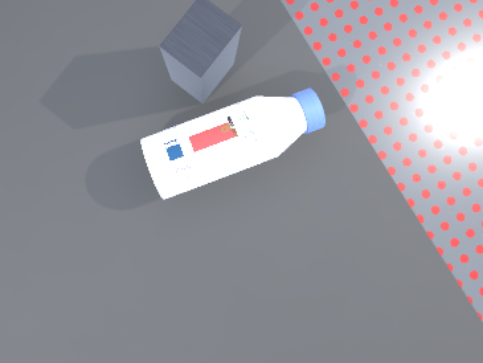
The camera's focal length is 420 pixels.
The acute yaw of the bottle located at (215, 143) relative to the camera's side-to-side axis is 21 deg.
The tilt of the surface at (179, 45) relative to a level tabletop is 0 deg.
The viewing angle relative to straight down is 5 deg.
